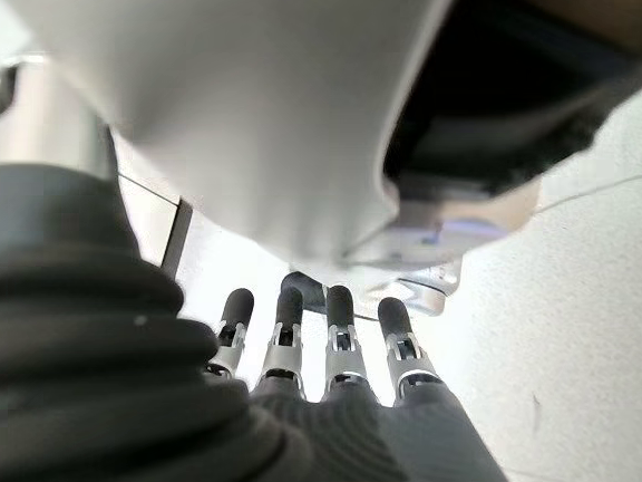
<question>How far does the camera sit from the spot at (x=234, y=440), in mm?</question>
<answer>About 56 mm from the camera.</answer>
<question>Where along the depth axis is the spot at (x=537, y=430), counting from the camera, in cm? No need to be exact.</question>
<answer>Estimated at 55 cm.</answer>
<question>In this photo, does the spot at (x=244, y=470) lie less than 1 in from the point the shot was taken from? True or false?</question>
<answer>false</answer>
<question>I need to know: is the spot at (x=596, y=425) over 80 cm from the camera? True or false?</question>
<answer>false</answer>
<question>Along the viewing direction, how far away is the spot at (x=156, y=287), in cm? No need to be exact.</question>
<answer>Somewhere near 6 cm.</answer>
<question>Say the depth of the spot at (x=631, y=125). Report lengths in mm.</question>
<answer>I'd say 631 mm.</answer>
